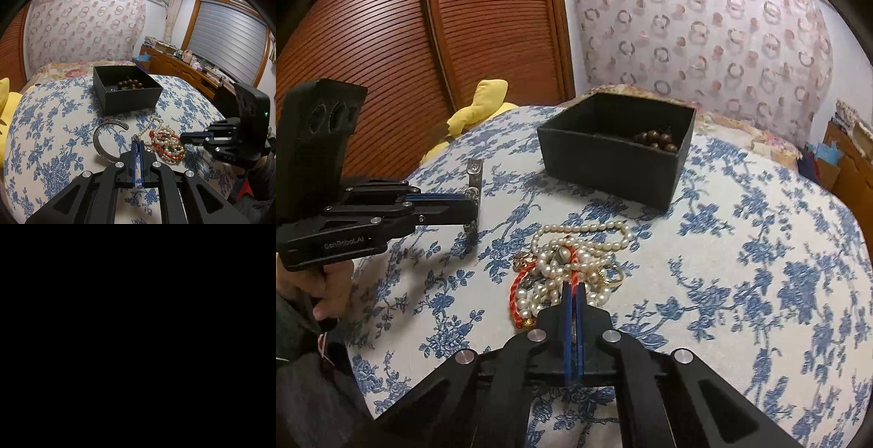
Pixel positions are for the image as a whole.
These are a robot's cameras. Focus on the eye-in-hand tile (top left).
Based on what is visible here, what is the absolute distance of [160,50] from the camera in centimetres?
160.3

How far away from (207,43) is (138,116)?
198.5 centimetres

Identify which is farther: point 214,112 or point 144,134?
point 214,112

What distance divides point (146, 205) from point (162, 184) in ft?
0.293

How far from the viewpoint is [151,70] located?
1864 mm

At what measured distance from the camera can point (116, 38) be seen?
5.207 ft

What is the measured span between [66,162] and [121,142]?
96 millimetres

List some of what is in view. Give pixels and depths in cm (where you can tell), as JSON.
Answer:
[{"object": "silver cuff bangle", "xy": [103, 137]}, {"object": "black open box", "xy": [127, 96], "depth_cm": 19.1}, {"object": "wooden sideboard", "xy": [181, 72], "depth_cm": 136.6}]

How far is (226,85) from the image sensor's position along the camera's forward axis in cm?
110.9

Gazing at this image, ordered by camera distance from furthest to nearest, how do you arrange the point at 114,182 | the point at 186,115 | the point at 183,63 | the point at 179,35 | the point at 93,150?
the point at 179,35 > the point at 183,63 > the point at 186,115 > the point at 93,150 > the point at 114,182

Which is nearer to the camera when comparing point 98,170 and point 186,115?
point 98,170

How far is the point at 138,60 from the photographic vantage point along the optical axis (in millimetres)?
1754

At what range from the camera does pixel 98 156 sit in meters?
0.143

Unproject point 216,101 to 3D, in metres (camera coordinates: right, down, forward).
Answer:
(0.637, -0.126, 0.685)

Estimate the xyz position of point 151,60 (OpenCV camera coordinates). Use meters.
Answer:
(0.270, -1.073, 1.800)

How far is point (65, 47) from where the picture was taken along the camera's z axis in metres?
1.223

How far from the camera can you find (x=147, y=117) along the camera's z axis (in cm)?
22.8

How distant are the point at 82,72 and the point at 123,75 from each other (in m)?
0.883
